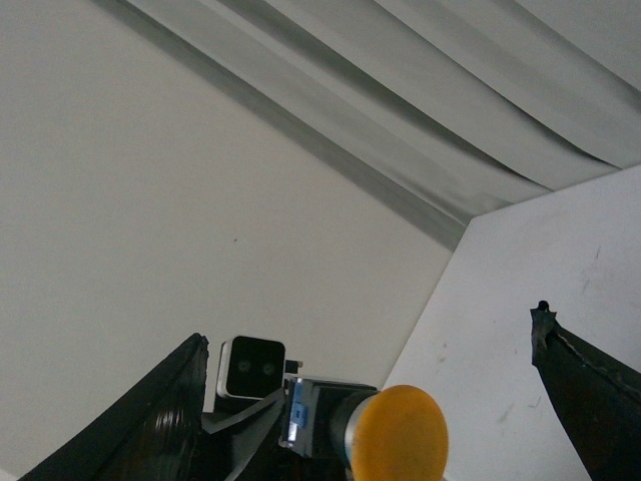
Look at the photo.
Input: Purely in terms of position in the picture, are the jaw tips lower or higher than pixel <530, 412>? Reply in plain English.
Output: The jaw tips are higher in the picture.
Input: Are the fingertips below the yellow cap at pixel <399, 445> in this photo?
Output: No.
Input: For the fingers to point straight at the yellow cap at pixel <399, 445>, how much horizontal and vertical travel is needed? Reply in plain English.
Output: Correction is 14mm right and 35mm down.
